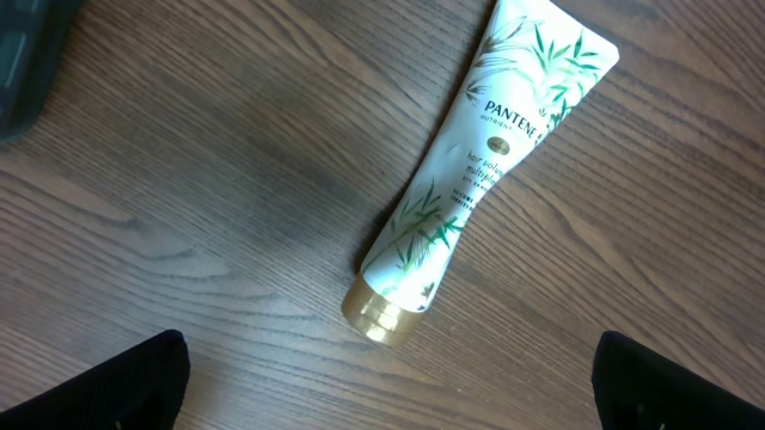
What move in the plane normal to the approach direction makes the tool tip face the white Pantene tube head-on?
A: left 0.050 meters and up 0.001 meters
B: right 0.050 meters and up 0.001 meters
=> B
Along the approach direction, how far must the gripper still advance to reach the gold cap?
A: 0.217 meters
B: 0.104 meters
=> B
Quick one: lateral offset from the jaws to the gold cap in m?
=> left 0.002 meters
